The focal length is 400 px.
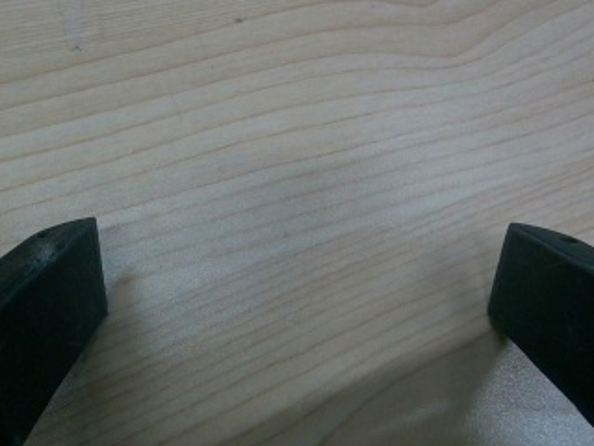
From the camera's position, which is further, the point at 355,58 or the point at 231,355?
the point at 355,58

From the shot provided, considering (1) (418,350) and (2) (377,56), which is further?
(2) (377,56)

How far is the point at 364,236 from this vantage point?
112mm

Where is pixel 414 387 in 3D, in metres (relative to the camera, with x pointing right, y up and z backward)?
(0.028, -0.039, -0.097)

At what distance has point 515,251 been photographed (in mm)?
79

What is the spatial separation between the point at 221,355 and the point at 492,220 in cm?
8.3

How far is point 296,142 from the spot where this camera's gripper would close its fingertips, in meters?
0.033

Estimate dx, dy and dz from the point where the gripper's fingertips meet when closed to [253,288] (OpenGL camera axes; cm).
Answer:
(-1.0, -0.9, 1.1)

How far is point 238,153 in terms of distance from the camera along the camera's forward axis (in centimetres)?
11.9

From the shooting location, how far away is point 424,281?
0.356 feet

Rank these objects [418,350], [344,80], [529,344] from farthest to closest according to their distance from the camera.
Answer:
[344,80], [418,350], [529,344]

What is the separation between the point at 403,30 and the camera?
0.475 ft

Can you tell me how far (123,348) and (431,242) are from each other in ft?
0.277

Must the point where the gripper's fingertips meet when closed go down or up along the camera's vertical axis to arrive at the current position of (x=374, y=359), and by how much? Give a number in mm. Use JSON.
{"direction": "down", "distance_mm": 25}

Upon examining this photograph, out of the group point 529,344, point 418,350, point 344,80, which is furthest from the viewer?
point 344,80

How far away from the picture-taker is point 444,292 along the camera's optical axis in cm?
10.8

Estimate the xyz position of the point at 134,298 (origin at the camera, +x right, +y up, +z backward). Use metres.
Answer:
(-0.041, -0.019, -0.099)

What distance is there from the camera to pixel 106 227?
106 mm

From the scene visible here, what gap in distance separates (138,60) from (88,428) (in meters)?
0.110

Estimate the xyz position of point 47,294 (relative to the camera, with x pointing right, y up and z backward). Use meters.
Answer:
(-0.043, -0.012, -0.066)

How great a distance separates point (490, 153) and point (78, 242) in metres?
0.116

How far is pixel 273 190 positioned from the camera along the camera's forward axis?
11.5 cm

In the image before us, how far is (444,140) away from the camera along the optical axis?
127mm

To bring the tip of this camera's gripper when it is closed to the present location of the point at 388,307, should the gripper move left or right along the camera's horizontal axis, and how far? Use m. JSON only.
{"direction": "right", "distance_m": 0.024}

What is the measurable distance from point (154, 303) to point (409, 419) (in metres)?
0.066

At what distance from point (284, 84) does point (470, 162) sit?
0.203 feet
